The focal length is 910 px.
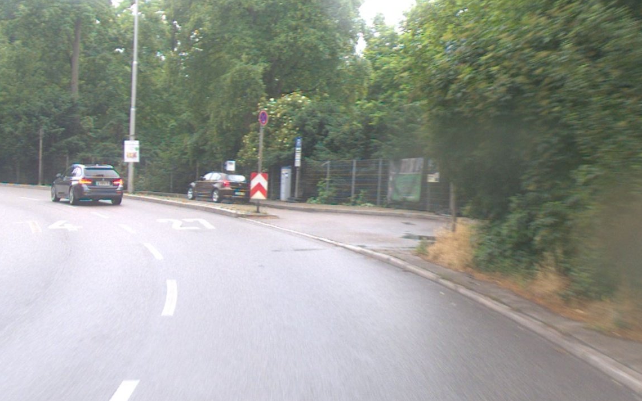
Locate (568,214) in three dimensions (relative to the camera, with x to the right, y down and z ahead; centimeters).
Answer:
(309, 17, 1117)

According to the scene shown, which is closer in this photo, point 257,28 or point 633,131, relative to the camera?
point 633,131

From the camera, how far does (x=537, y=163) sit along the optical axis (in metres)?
11.3

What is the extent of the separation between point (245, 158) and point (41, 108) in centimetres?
1979

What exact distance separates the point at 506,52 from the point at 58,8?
5372 centimetres

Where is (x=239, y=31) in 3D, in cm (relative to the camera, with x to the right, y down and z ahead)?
(-437, -865, 4906)

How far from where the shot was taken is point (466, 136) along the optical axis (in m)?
12.9

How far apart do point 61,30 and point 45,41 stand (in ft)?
34.7

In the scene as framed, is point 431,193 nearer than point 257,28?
Yes

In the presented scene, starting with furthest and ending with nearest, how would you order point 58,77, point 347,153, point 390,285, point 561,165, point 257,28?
point 58,77, point 257,28, point 347,153, point 390,285, point 561,165

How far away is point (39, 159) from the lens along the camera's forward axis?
61.8 metres

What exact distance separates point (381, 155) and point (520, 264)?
28.1 m

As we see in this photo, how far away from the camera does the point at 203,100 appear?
2060 inches

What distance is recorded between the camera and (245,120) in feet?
190

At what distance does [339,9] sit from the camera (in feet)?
164

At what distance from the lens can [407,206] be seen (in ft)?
115

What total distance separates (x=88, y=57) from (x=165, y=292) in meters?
65.0

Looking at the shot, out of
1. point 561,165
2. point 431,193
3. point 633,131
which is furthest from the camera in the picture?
point 431,193

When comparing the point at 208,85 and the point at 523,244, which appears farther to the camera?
the point at 208,85

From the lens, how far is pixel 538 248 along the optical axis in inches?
468

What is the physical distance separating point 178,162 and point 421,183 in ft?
85.6

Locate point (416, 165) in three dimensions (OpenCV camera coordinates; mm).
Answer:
(3582, -1246, 34008)

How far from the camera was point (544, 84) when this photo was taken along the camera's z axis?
11.5m
